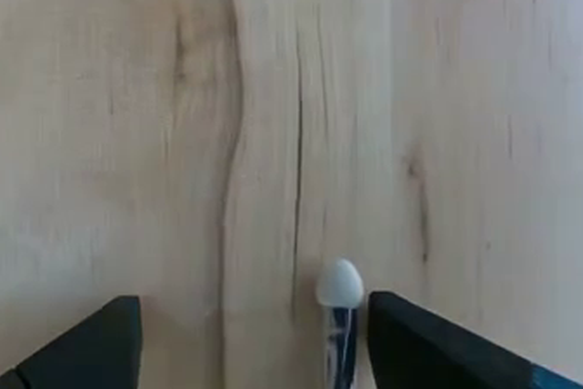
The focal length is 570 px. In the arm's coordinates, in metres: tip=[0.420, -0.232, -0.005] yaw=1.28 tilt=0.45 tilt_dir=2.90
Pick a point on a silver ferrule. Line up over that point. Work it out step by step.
Silver ferrule: at (339, 316)
Where the gripper would land: (264, 323)
Offset right in the picture: about 0.014 m
Offset up in the picture: about 0.001 m
Picture right, in the arm's axes = (cos(yaw), sin(yaw)) = (cos(1.28), sin(1.28)) = (0.287, 0.958)
Picture up, in the arm's axes = (-sin(yaw), cos(yaw)) = (-0.958, 0.287)
Move = offset right * picture right + offset up * picture up = 0.014 * (0.287, 0.958) + 0.001 * (-0.958, 0.287) = (0.003, 0.014) m
Goal = tip + move = (0.420, -0.232) + (0.003, 0.014) = (0.423, -0.218) m
Distance to move = sqrt(0.003^2 + 0.014^2) = 0.014 m
Already lined up (within 0.02 m)? 0.014 < 0.02, so yes
